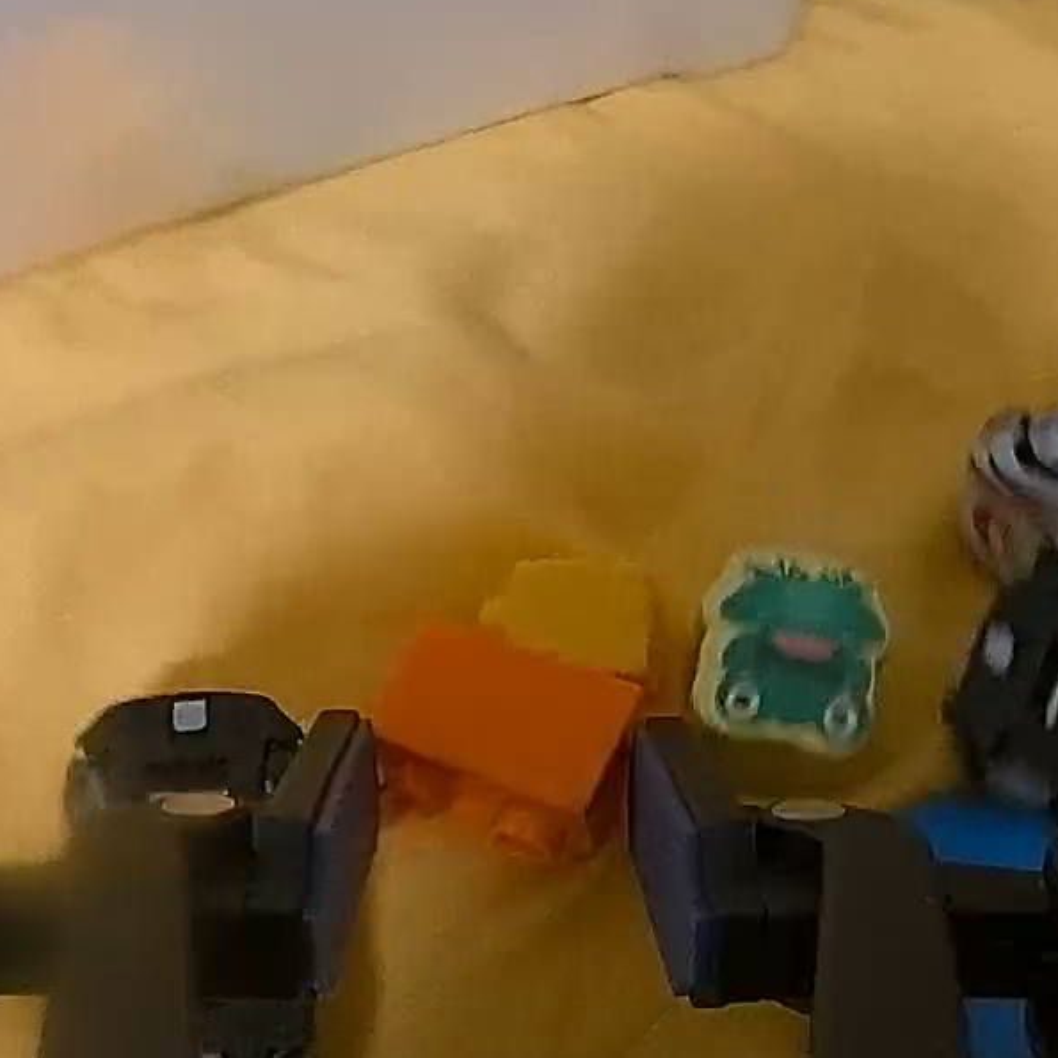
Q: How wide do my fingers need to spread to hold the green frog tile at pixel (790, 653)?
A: 2.3 cm
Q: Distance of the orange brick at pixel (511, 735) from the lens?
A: 13.5 cm
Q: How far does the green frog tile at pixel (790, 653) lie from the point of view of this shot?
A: 16.0 cm
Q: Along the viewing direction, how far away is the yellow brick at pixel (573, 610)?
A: 15.8 cm
